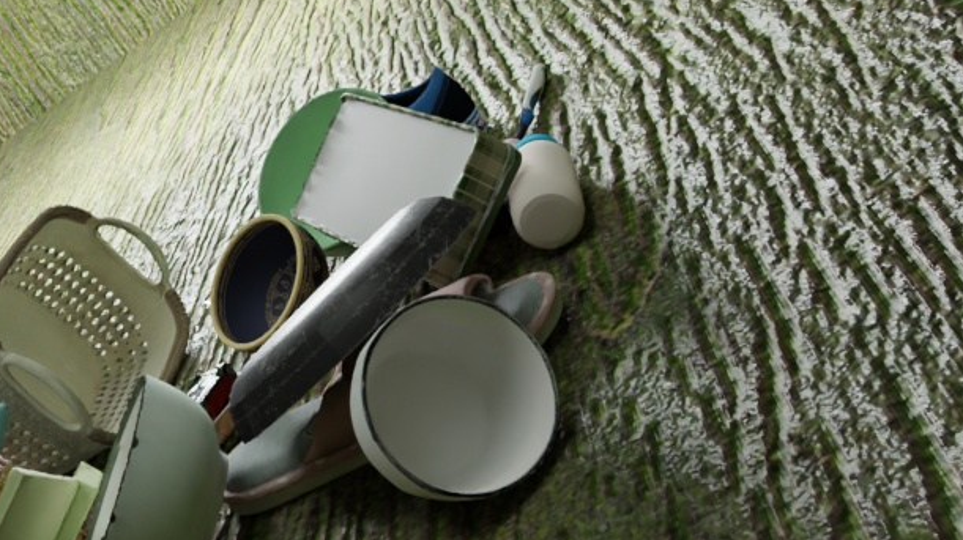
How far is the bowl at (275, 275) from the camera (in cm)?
117.0
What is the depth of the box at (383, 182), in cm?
108.2
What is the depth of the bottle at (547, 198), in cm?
104.4
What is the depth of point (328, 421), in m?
0.92
